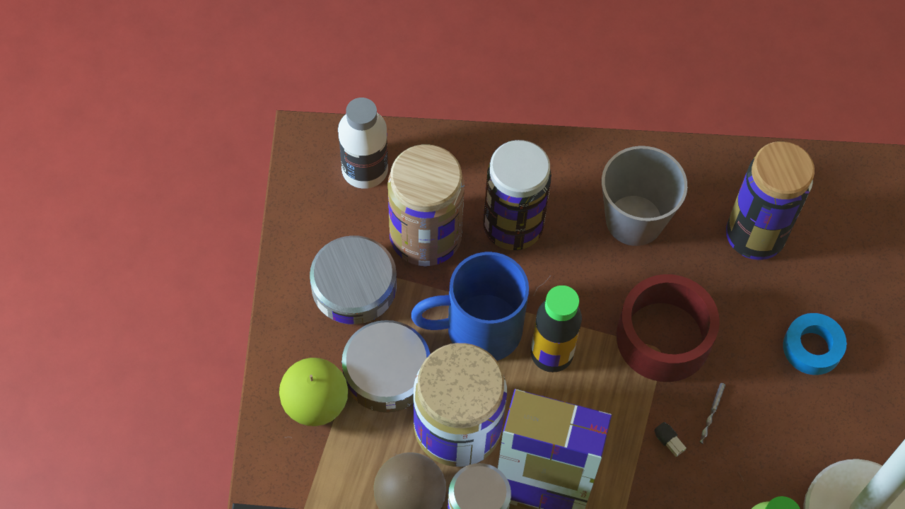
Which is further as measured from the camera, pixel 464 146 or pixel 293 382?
pixel 464 146

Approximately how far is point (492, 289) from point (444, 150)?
0.502 ft

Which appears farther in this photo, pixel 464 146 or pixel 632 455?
pixel 464 146

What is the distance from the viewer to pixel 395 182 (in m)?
1.440

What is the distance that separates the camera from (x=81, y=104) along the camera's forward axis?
2463 millimetres

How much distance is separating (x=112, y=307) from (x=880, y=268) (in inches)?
47.66

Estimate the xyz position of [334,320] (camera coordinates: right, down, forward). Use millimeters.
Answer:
(-116, 65, 1510)

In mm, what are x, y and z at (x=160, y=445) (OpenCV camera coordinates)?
(-421, 276, 2207)

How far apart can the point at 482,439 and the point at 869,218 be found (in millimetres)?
490

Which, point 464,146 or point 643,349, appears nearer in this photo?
point 643,349

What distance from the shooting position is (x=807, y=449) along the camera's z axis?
1.464 meters

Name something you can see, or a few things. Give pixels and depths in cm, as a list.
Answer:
- box (551, 451): 128.1 cm

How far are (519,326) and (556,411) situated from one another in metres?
0.191

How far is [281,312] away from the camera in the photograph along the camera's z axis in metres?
1.518

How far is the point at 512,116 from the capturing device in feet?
8.102

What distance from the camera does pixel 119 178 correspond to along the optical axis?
240.4 cm

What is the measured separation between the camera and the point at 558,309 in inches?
54.76

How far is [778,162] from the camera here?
144.3cm
